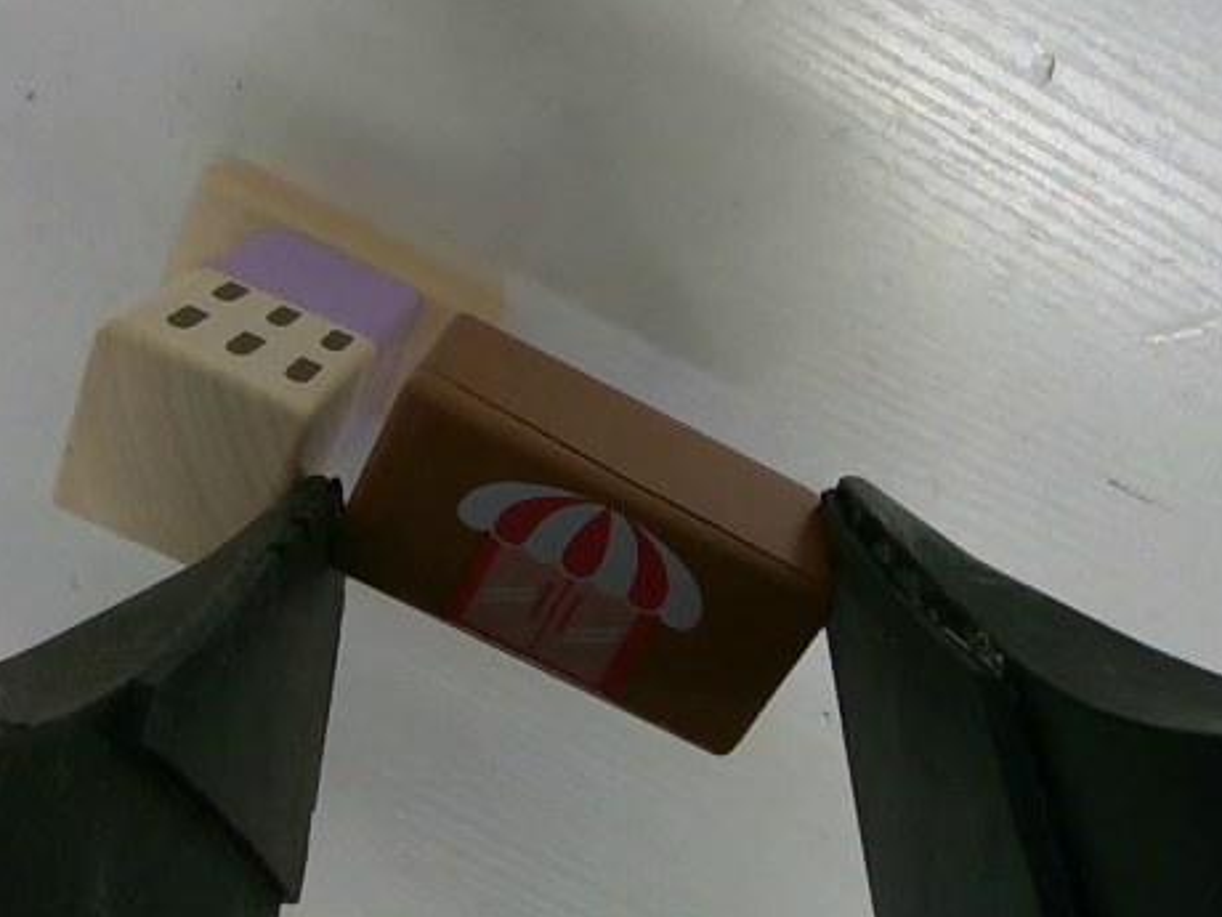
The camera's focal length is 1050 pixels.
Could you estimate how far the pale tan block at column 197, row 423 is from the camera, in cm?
13.5 cm

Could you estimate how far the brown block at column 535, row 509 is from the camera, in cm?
12.9 cm

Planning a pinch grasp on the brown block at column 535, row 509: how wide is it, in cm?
3.7 cm

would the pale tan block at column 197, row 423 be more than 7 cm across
No

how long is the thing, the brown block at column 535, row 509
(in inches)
2.3 in

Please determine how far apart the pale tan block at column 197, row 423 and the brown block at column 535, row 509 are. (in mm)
46 mm

